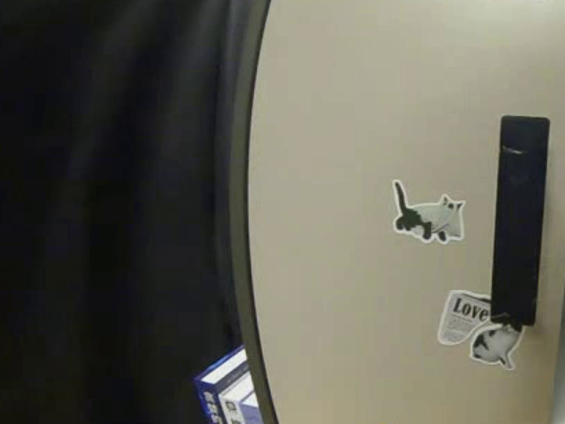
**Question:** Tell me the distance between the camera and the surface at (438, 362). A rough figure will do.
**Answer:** Close to 303 millimeters.

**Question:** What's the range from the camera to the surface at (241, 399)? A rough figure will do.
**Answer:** Approximately 537 millimeters.

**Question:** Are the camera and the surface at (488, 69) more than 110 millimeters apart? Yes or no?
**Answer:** Yes

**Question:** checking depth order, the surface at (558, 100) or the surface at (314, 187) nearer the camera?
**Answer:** The surface at (558, 100) is nearer the lens.

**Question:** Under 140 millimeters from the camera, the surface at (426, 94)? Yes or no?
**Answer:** No

